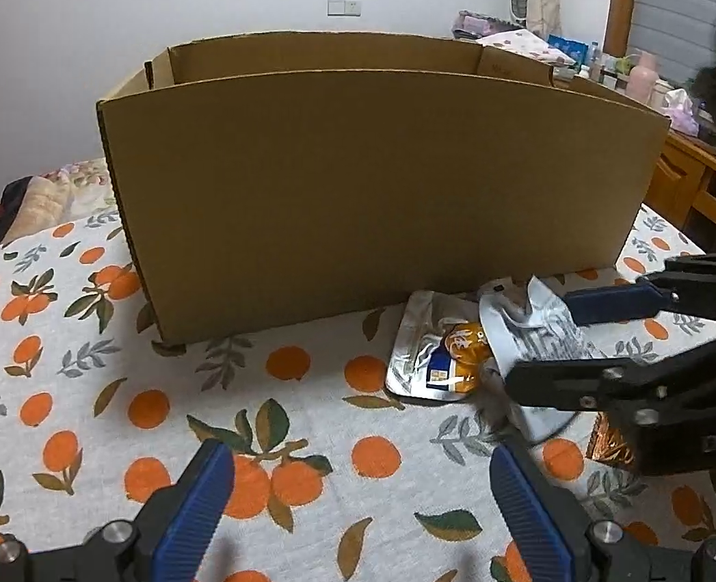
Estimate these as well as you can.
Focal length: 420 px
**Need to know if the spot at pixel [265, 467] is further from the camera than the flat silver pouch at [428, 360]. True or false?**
False

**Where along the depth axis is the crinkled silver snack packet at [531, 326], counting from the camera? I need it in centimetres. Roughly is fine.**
Approximately 18 centimetres

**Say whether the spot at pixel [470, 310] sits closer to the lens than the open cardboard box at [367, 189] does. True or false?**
False

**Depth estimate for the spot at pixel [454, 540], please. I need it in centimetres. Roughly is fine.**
Approximately 12 centimetres

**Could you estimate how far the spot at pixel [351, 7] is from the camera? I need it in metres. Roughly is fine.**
Approximately 1.71 metres

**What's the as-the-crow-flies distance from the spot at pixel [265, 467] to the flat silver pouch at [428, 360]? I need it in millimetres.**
Approximately 85 millimetres

